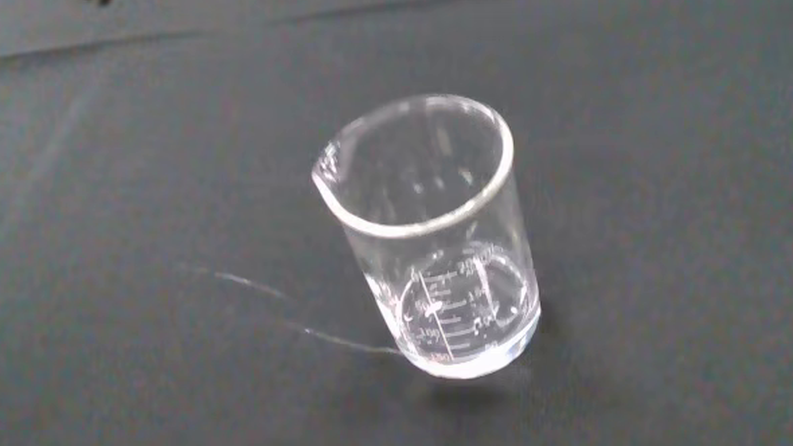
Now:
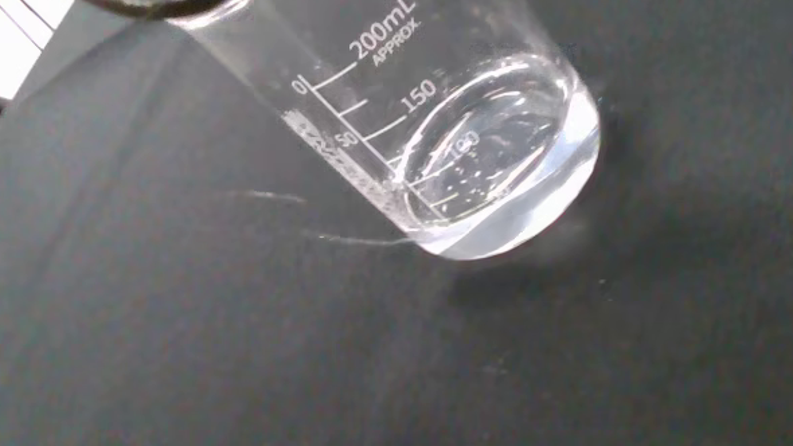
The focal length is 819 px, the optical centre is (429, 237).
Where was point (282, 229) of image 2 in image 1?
[265, 315]
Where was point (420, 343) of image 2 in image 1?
[408, 431]
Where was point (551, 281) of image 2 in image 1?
[507, 405]
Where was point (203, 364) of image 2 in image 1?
[198, 417]
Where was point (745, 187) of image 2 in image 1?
[629, 370]
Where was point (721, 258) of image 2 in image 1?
[616, 412]
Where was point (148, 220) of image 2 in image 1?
[102, 272]
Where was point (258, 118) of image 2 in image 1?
[221, 207]
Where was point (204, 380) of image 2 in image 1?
[203, 431]
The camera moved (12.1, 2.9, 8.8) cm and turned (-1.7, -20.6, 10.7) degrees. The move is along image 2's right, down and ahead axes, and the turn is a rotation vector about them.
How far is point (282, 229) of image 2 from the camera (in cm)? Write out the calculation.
Same point in image 1: (265, 315)
Lens distortion: small
Corrected for the turn = (265, 315) rotated by (1.7, 20.6, -10.7) degrees = (576, 291)
Shift in x = 576 - 282 = 294 px
Pixels from centre = 576 - 429 = 147 px
Depth = (focal length · move right - pixels from centre · move ahead) / shift = (819 · 12.1 - 147 · 8.8) / 294 = (9909.9 - 1293.6) / 294 = 8616.3 / 294 = 29.3 cm
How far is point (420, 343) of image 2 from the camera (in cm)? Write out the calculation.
Same point in image 1: (408, 431)
Lens distortion: small
Corrected for the turn = (408, 431) rotated by (1.7, 20.6, -10.7) degrees = (748, 389)
Shift in x = 748 - 420 = 328 px
Pixels from centre = 748 - 429 = 319 px
Depth = (focal length · move right - pixels from centre · move ahead) / shift = (819 · 12.1 - 319 · 8.8) / 328 = (9909.9 - 2807.2) / 328 = 7102.7 / 328 = 21.7 cm
